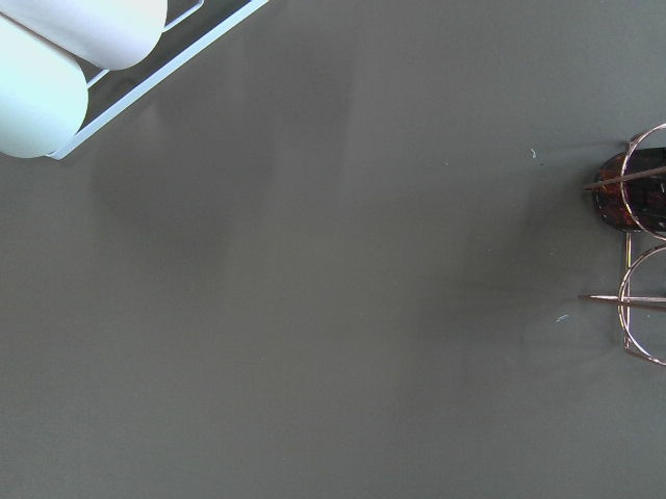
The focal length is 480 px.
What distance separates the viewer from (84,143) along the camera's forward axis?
0.384 metres

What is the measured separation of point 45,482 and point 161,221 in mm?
226

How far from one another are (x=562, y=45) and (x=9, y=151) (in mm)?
417

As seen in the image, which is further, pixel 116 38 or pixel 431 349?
pixel 431 349

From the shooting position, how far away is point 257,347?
389 millimetres

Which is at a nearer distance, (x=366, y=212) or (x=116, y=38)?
(x=116, y=38)

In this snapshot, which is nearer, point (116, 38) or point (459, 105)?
point (116, 38)

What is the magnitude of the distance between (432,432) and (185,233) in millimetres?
257

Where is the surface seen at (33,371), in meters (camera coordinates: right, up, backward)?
(-0.237, -0.094, -0.381)

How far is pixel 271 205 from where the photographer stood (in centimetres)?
39.0

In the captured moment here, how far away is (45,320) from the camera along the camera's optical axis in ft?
1.252

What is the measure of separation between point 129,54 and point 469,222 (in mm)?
275

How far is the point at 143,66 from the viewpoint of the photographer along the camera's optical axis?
1.257 ft

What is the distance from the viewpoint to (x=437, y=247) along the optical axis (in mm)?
395

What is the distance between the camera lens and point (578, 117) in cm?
40.1

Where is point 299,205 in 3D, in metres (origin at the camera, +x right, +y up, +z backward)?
(-0.028, 0.038, -0.391)

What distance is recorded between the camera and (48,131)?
0.953ft

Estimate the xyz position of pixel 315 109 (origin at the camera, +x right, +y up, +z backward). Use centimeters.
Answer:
(-1.4, 11.6, -39.2)

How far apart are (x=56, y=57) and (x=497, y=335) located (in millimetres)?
366

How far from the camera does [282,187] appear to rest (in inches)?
15.38

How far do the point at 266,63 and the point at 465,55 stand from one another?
16.3 centimetres
